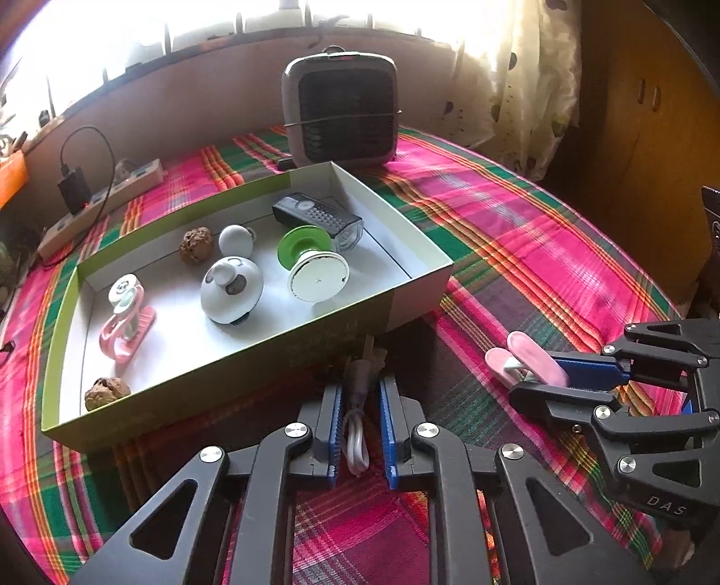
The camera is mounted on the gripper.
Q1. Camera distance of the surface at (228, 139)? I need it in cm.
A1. 41.4 centimetres

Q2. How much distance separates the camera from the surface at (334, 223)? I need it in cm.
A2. 16.9 centimetres

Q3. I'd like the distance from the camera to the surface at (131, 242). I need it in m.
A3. 0.157 metres

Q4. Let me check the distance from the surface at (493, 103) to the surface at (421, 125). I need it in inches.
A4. 8.3 inches

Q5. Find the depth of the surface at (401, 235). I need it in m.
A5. 0.163 metres

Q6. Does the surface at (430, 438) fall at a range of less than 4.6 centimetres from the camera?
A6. no

